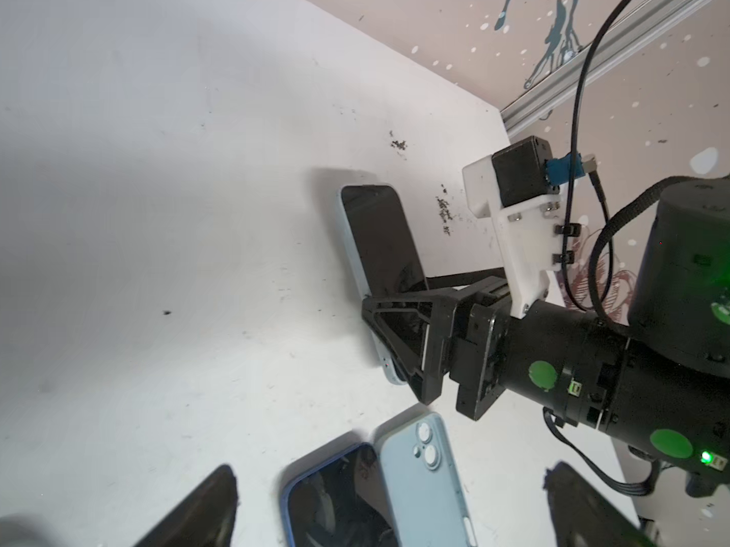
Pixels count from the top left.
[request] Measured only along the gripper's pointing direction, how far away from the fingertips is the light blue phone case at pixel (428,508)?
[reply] The forward distance from the fingertips along the gripper's pointing direction to the light blue phone case at pixel (428,508) is 10.7 centimetres.
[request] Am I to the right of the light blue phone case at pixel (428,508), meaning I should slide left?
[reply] no
